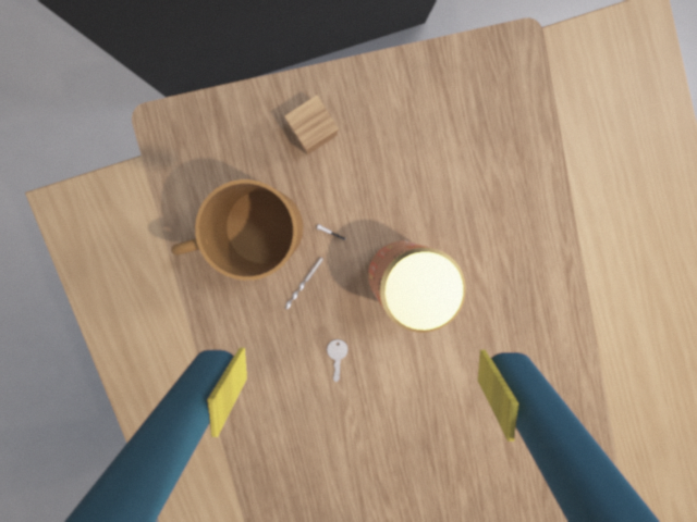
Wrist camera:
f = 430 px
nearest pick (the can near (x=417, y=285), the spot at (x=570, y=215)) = the can near (x=417, y=285)
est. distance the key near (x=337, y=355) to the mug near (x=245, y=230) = 6.6 inches
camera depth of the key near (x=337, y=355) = 18.8 inches
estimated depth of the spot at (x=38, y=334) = 48.7 inches
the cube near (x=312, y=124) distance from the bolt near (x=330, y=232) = 4.4 inches
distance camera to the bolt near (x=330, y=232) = 18.2 inches
